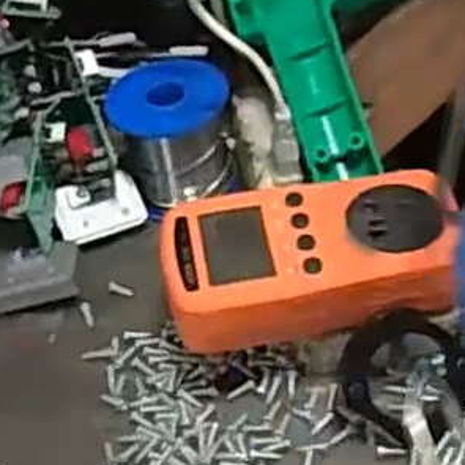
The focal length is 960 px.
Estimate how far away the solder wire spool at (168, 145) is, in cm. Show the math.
Edges: (160, 58), (160, 215)
Actual span ~ 8.5 cm
Apparent span = 215 - 58 = 157 px
Distance from the camera = focal length * actual span / apparent span = 960 * 8.5 / 157 = 52.0 cm
